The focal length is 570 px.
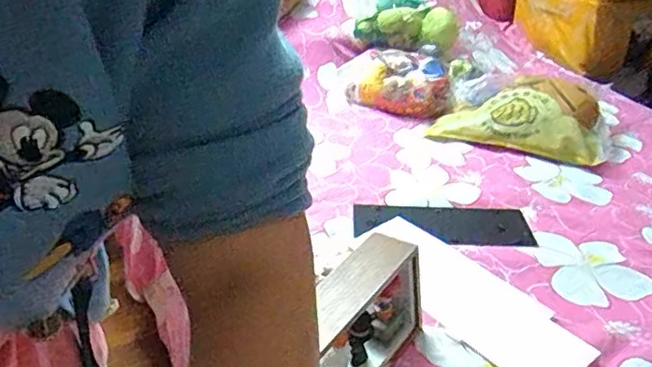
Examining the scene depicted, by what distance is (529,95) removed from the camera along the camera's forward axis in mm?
1465

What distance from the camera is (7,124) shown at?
0.712 feet

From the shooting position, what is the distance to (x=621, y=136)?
1.491 meters

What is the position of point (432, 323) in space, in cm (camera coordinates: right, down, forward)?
(17.1, 22.3, 92.4)

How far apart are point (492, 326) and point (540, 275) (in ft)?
0.408

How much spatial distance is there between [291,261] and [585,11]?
189.1 cm

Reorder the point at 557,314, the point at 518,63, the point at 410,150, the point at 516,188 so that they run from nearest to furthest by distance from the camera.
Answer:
the point at 557,314 → the point at 516,188 → the point at 410,150 → the point at 518,63

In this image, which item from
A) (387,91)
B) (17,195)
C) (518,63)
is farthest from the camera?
(518,63)

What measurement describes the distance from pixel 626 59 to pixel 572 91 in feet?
2.019

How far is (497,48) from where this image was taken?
2027 mm

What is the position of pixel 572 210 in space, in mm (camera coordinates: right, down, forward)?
(528, 57, 1223)

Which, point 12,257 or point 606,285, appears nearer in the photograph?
point 12,257

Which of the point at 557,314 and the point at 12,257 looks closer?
the point at 12,257

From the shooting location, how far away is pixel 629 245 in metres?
1.123

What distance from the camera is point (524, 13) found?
6.854ft

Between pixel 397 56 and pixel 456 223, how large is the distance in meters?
0.705

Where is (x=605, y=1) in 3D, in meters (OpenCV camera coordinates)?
(0.915, -0.595, 1.833)

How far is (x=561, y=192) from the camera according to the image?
1288 millimetres

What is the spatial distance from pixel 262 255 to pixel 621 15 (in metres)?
1.919

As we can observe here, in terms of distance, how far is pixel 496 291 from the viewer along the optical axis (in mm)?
1021

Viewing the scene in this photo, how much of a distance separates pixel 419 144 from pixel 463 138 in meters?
0.113

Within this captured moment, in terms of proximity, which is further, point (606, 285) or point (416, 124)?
point (416, 124)

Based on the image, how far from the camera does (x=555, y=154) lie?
1.388m
